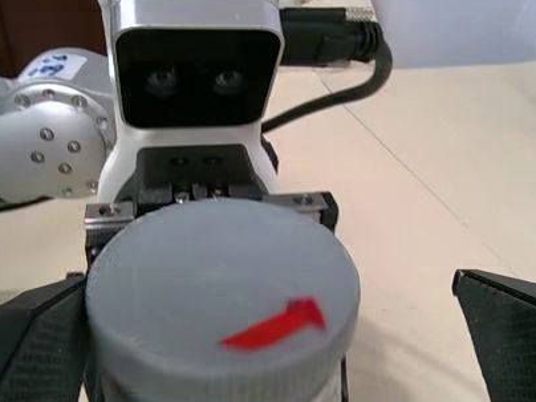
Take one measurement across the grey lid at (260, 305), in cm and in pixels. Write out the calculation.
True size ≈ 4.6 cm
Endpoints: (86, 305), (357, 305)
Apparent size = 357 - 86 = 271 px
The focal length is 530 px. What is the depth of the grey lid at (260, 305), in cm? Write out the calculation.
Depth = focal length * true size / apparent size = 530 * 4.6 / 271 = 9.0 cm
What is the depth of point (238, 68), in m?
0.141
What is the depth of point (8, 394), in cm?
6.4
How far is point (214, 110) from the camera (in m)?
0.155
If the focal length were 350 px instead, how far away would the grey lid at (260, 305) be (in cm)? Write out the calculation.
Depth = focal length * true size / apparent size = 350 * 4.6 / 271 = 5.9 cm
